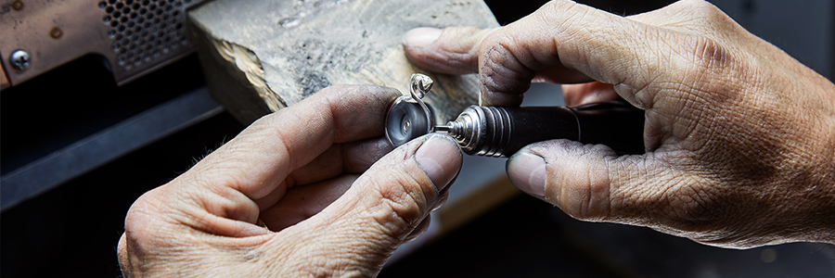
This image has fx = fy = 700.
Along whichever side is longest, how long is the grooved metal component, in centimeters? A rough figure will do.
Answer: 3
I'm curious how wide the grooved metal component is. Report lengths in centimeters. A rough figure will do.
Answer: 2
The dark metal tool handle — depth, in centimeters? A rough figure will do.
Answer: 30
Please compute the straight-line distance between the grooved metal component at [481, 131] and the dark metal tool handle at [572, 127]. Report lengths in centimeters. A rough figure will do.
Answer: 5
